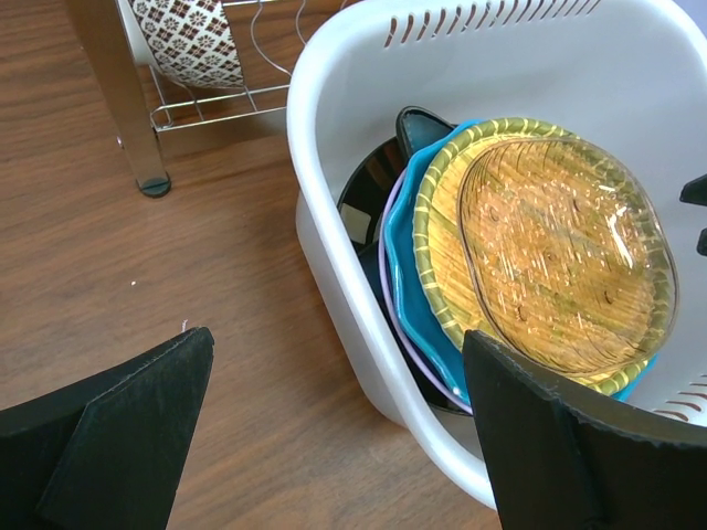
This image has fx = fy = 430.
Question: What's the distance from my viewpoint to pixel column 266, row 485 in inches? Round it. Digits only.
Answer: 12

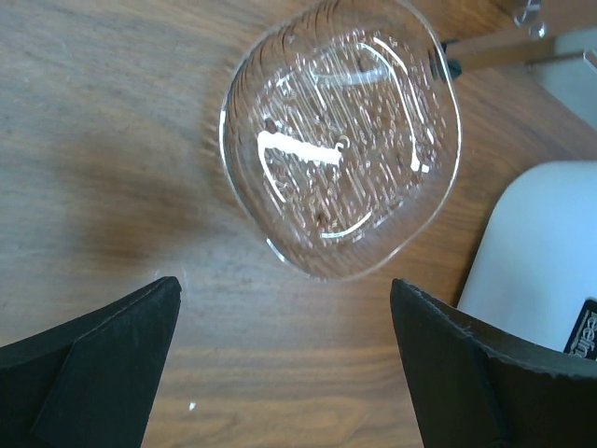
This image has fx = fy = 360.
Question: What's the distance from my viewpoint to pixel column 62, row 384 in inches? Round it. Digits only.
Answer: 3

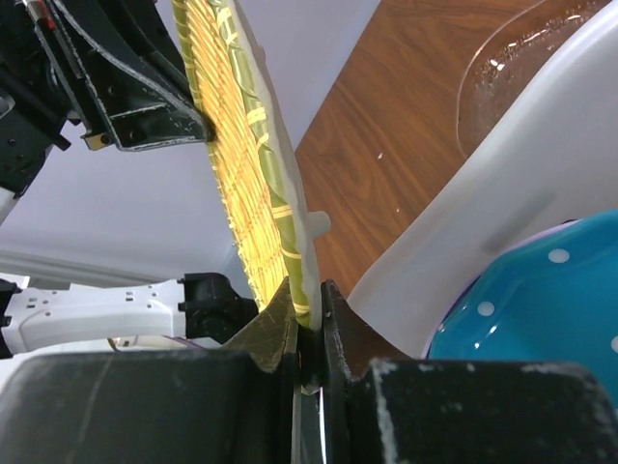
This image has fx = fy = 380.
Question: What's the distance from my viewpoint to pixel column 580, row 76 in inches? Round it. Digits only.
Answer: 6

